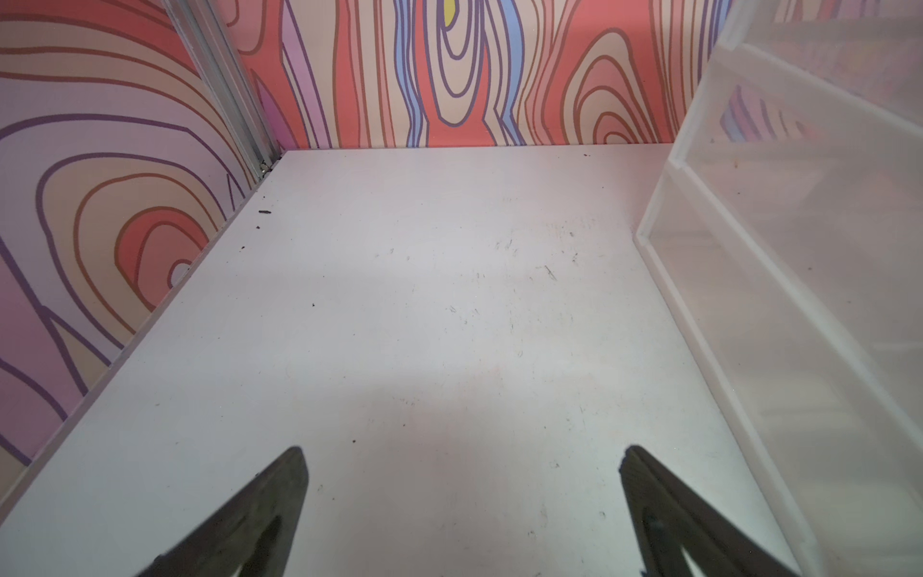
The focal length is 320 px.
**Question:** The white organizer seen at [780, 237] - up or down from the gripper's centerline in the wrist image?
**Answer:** Up

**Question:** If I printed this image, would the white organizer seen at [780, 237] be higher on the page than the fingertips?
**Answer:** Yep

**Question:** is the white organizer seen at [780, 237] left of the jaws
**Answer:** Nope

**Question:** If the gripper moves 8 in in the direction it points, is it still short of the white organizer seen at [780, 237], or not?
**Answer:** Nope

